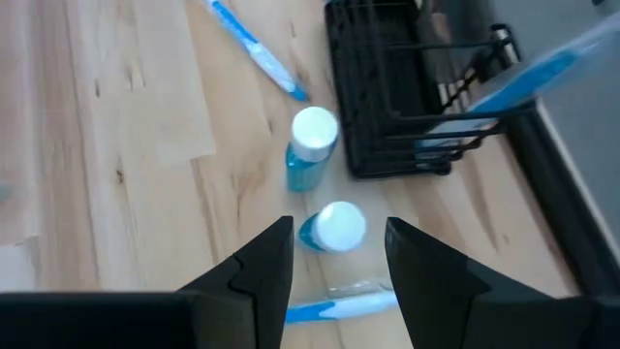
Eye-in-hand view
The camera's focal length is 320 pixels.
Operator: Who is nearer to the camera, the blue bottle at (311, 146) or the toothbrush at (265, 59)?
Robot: the blue bottle
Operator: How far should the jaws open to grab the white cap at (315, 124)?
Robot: roughly 22 millimetres
